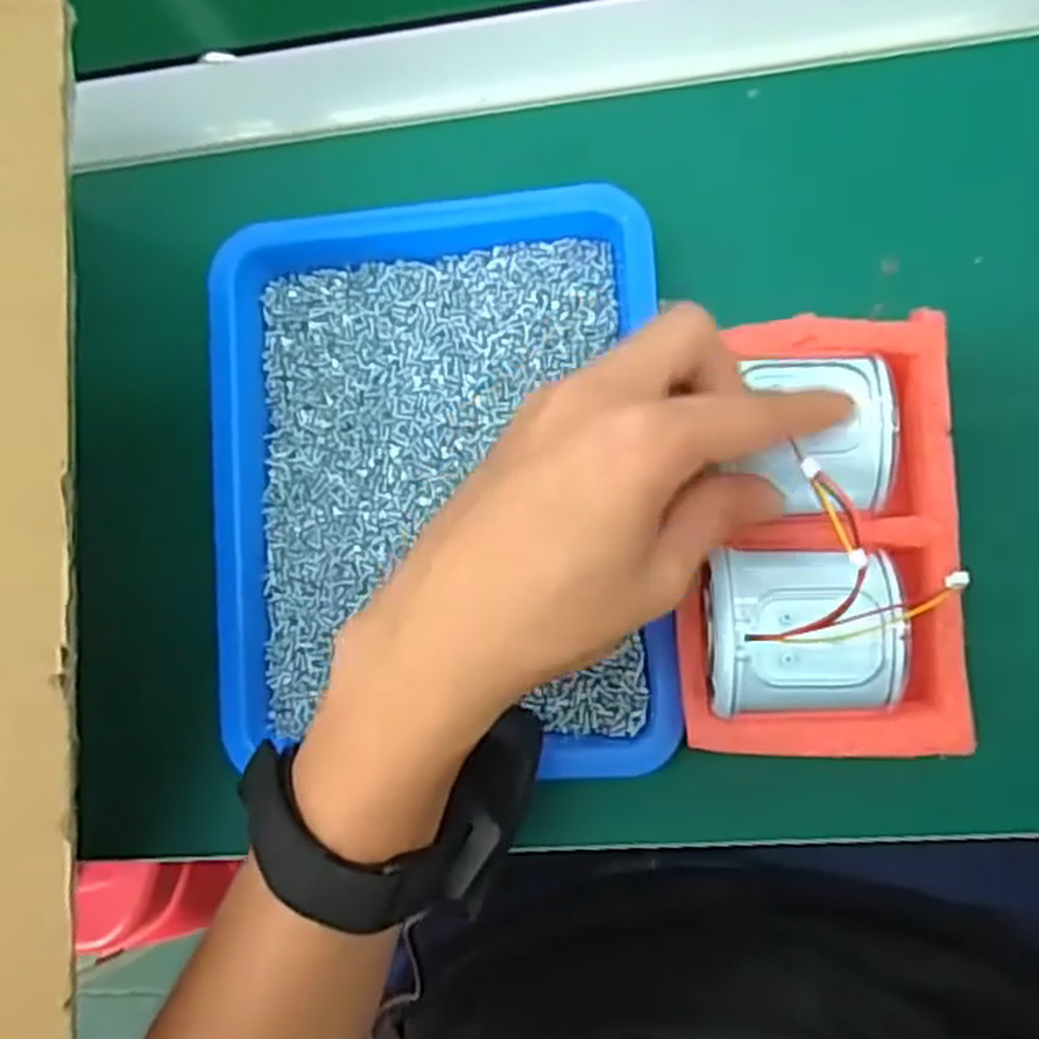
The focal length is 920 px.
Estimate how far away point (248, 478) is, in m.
0.341
